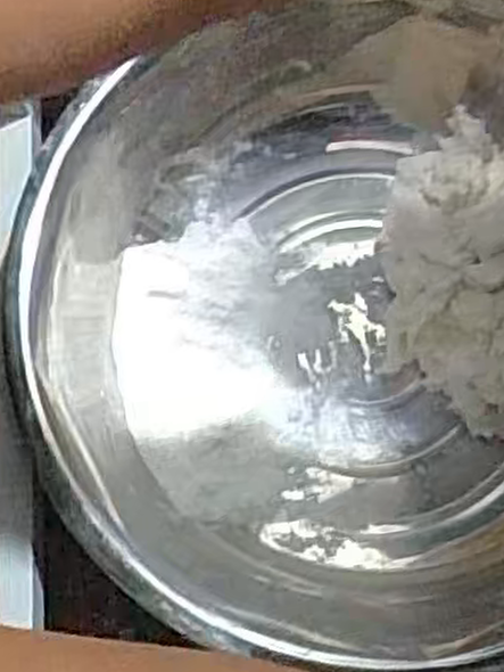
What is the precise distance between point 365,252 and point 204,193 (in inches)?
5.30

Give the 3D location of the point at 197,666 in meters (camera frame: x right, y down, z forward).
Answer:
(-0.015, 0.090, 0.237)

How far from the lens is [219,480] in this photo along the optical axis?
63.7 centimetres

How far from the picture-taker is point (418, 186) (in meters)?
0.627

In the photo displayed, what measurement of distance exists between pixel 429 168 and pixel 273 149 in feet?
0.431

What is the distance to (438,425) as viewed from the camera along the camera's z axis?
65.8 cm

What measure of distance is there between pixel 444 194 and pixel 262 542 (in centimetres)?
27.2

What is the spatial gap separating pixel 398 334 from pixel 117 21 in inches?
18.51

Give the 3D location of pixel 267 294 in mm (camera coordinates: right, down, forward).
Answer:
(13, -32, 691)

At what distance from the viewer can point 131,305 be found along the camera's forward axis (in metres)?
0.647

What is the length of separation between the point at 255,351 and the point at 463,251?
174mm

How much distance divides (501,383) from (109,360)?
0.917 feet

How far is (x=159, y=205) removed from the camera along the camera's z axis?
0.682 metres

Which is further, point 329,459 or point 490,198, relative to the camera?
point 329,459

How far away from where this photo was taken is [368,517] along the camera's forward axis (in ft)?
2.081

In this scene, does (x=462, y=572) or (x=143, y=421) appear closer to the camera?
(x=462, y=572)

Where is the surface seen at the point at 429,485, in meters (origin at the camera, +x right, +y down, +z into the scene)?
(0.131, 0.110, 0.641)

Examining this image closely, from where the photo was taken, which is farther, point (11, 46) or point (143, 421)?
point (143, 421)

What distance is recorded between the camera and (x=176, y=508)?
0.618 metres

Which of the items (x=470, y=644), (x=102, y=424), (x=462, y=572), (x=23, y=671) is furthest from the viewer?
(x=102, y=424)

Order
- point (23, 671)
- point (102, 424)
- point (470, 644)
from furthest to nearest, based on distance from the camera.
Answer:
1. point (102, 424)
2. point (470, 644)
3. point (23, 671)

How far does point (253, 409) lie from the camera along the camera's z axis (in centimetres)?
66.2

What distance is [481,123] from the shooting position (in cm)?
66.5
